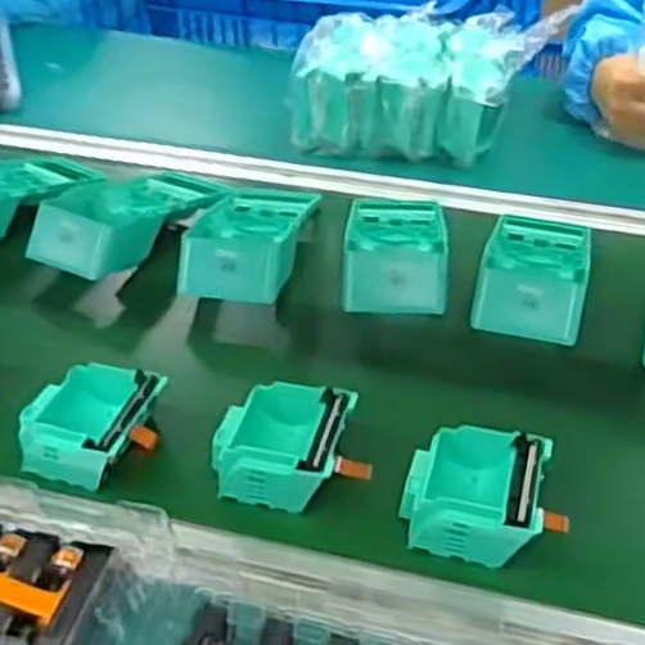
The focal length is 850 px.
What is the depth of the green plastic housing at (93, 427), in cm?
54.0
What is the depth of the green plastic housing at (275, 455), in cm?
52.9
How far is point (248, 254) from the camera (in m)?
0.704
